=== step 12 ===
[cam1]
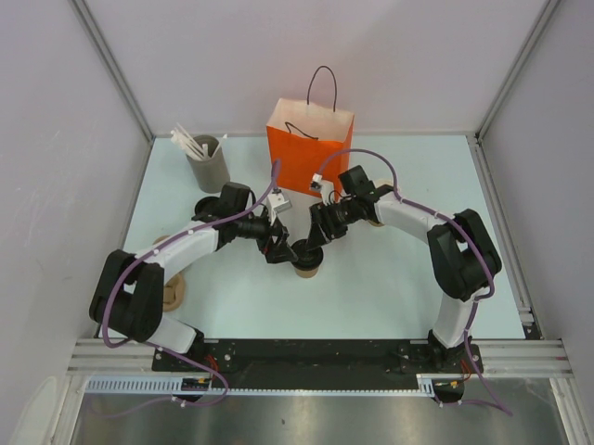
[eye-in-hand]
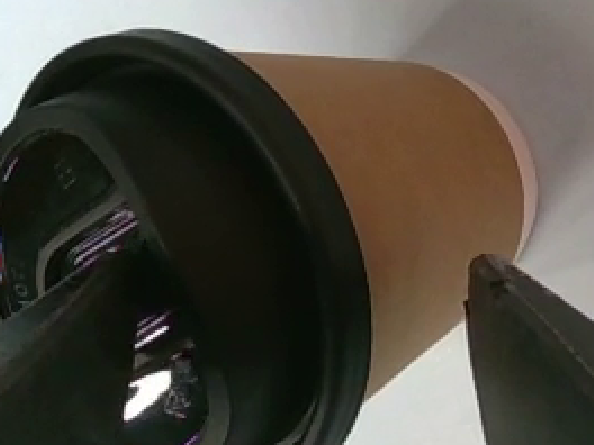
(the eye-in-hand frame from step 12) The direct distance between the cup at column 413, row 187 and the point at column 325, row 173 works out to 2.5 centimeters.
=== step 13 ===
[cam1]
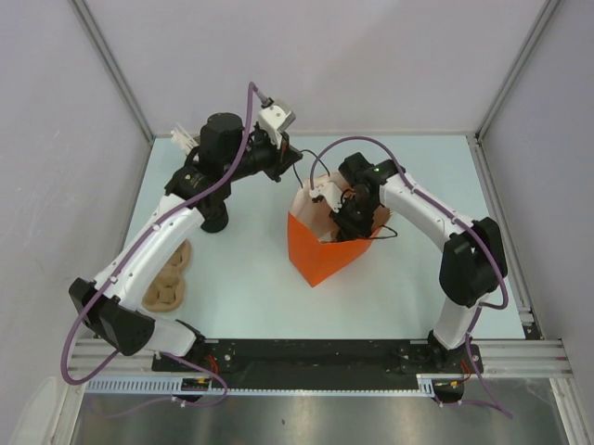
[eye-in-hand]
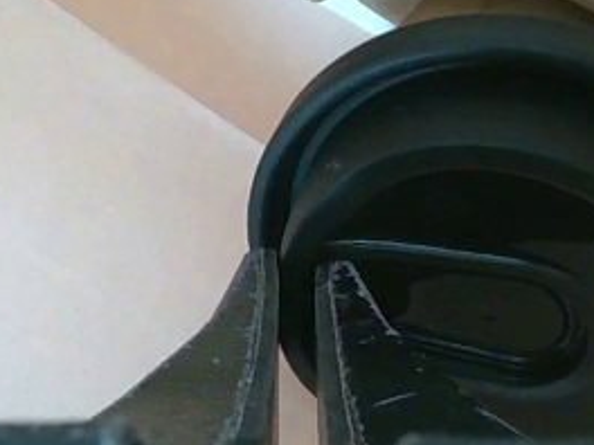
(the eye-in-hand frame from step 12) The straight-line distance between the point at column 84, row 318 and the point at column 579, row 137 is 13.1 centimeters.
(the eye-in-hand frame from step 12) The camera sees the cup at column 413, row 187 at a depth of 14.9 centimeters.
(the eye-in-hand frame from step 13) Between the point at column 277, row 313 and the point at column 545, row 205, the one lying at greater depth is the point at column 545, row 205.
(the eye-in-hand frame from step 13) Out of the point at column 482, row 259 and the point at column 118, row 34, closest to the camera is the point at column 482, row 259.
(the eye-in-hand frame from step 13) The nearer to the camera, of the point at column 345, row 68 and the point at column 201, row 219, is the point at column 345, row 68.
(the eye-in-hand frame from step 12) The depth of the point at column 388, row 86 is 16.0 centimeters.
